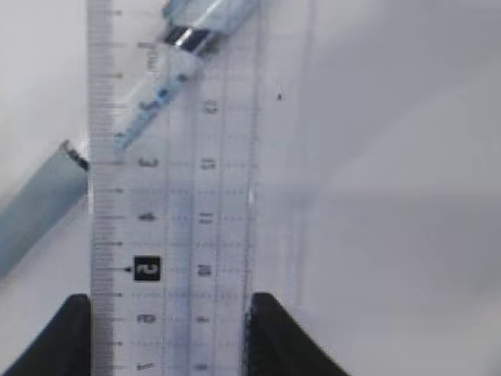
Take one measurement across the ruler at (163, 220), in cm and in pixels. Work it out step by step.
Actual size ≈ 3.1 cm
Edge pixels: (93, 220), (251, 220)
Size in the image = 251 - 93 = 158 px
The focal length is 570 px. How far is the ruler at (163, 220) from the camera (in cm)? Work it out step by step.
Depth = focal length · actual size / size in the image = 570 · 3.1 / 158 = 11.2 cm
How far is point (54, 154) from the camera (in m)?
0.130
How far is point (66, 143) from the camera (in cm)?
12.9
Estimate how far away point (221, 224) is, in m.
0.112
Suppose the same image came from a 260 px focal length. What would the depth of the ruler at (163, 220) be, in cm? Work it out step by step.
Depth = focal length · actual size / size in the image = 260 · 3.1 / 158 = 5.1 cm
